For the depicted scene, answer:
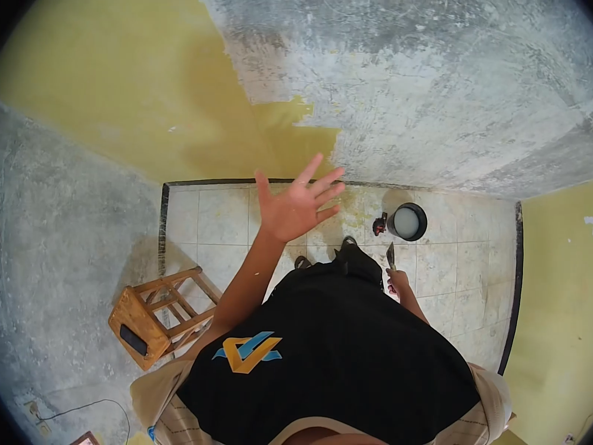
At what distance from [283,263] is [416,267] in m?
0.928

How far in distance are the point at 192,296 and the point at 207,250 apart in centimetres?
36.6

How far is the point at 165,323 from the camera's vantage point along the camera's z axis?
1.422 meters

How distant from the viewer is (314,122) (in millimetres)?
732

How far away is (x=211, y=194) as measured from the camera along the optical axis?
5.116 ft

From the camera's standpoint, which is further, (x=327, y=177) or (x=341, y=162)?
(x=341, y=162)

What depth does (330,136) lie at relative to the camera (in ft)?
2.758

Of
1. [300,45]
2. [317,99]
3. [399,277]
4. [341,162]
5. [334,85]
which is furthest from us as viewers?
[341,162]

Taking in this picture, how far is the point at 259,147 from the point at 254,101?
33.4 centimetres

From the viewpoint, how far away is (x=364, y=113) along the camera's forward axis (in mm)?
648

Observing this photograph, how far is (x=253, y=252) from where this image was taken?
44.2 centimetres

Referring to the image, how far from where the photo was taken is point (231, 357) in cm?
21.3

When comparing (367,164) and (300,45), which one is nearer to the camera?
(300,45)

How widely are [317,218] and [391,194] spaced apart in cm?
125.3

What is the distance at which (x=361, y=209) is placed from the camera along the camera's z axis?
1494 millimetres

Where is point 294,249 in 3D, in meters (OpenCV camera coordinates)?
(-0.015, 0.179, 1.487)

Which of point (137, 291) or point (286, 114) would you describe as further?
point (137, 291)

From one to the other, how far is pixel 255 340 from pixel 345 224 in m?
1.322

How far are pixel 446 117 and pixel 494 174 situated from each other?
0.751 m

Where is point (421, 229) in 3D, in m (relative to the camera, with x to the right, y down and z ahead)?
(0.784, 0.042, 1.275)

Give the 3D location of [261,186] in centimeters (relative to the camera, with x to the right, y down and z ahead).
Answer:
(-6.0, -6.2, 38.1)

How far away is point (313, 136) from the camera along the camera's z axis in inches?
33.62

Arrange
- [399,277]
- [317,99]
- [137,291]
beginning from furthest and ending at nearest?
[137,291]
[399,277]
[317,99]
